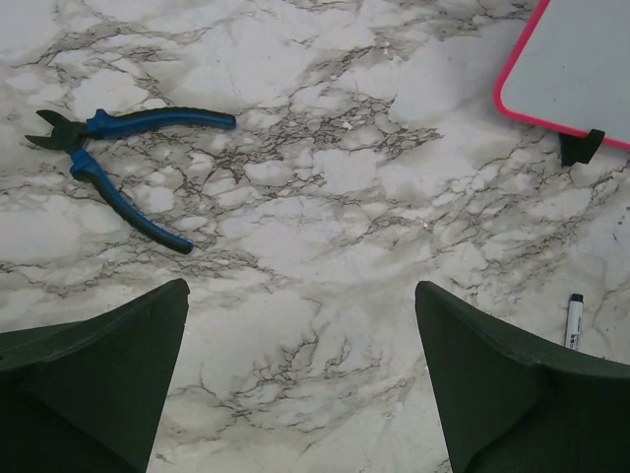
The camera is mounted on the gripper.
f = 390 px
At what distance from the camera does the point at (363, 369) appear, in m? It's roughly 0.315 m from the lens.
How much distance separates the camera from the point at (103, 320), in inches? 4.0 in.
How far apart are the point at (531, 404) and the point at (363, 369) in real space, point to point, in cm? Around 25.7 cm, point to point.
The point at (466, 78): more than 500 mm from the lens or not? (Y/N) N.
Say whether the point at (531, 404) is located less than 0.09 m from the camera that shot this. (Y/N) Y.
